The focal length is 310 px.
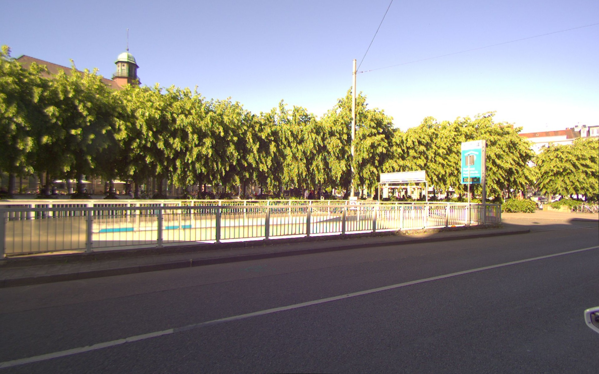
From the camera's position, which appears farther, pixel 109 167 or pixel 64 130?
pixel 109 167

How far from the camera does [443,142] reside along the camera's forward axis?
23744 millimetres

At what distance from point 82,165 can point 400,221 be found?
15572 mm

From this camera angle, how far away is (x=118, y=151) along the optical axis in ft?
57.4

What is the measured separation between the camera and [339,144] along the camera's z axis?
2120 cm

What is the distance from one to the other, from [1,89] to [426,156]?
2525cm

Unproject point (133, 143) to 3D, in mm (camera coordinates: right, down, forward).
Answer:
(-8762, -2311, 15974)

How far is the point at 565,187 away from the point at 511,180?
7197 millimetres

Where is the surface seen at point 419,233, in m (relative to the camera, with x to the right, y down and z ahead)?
(4.19, 1.53, 10.93)

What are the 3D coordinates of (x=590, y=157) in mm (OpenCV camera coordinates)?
(27339, -2878, 29078)

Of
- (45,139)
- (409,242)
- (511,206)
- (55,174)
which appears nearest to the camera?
(409,242)

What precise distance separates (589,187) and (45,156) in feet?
137

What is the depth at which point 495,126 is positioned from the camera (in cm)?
2462

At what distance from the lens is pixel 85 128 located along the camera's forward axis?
51.1 ft

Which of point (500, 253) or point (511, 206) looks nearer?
point (500, 253)

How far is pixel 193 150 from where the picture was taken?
17282 millimetres

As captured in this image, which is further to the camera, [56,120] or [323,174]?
[323,174]

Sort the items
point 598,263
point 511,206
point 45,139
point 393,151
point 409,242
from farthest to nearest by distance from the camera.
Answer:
point 511,206 → point 393,151 → point 45,139 → point 409,242 → point 598,263

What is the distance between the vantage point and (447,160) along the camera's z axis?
78.9 feet

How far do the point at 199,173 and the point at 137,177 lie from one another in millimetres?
4347

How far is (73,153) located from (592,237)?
74.1 feet

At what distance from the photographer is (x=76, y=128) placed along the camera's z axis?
575 inches

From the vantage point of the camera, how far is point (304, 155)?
2186 cm
